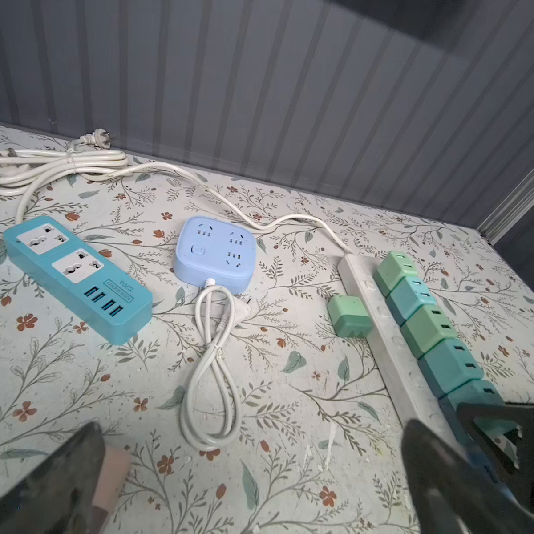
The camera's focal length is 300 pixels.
> A sideways reach starts at the white power strip near column 416, row 403 and ends at the teal two-port plug near column 98, row 292. Which image direction is that, right or left?
Left
> Rotate the picture 270 degrees clockwise. Does the teal two-port plug near column 98, row 292 end up below or above the white power strip near column 416, row 403?
Below
